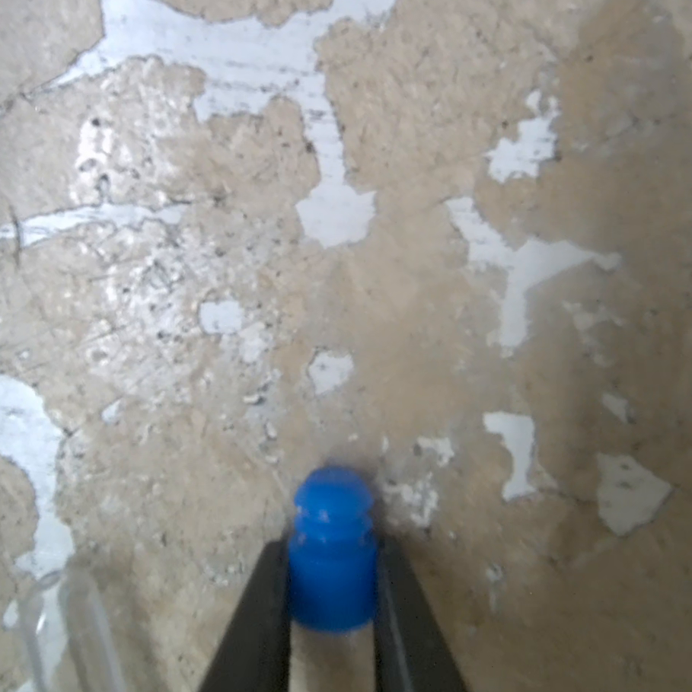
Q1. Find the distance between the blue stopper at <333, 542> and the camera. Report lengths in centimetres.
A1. 8.5 centimetres

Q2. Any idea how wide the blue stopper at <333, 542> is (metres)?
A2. 0.015 metres

